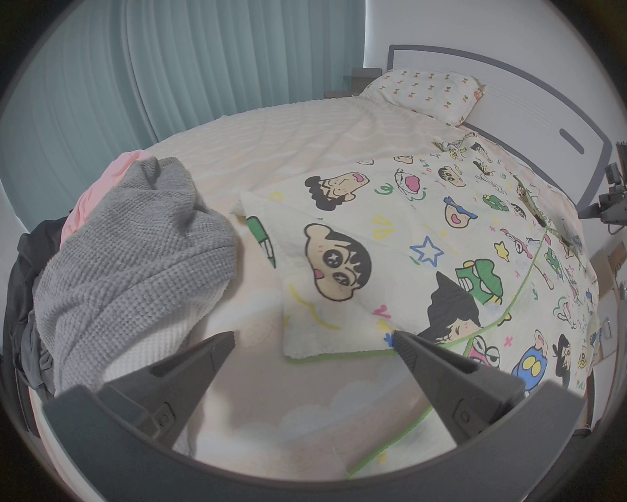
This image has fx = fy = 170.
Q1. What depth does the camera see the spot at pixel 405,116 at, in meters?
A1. 0.481

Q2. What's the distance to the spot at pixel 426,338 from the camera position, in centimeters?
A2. 7.7

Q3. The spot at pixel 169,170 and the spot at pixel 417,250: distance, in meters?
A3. 0.332

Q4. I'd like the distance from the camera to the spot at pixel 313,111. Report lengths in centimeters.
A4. 51.0

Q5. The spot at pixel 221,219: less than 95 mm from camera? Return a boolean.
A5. False

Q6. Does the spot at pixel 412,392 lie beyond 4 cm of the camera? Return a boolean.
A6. True

